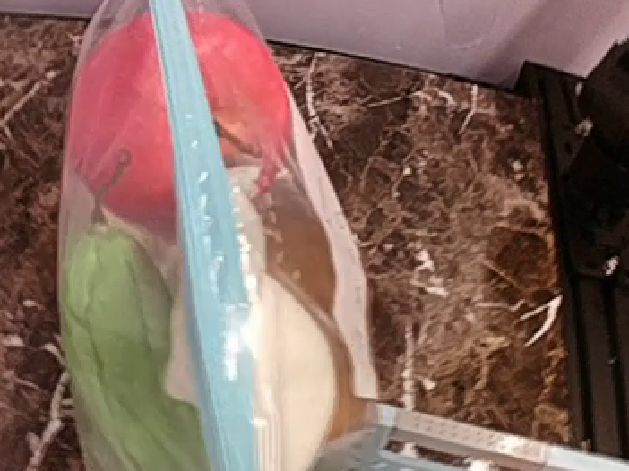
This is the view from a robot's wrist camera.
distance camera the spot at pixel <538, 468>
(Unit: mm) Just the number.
275

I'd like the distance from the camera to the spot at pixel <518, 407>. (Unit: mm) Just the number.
382

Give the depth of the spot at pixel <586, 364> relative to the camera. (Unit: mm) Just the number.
408

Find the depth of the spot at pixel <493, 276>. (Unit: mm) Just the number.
453

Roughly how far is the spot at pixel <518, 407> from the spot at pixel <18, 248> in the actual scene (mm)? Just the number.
374

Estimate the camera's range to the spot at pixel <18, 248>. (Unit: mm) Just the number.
423

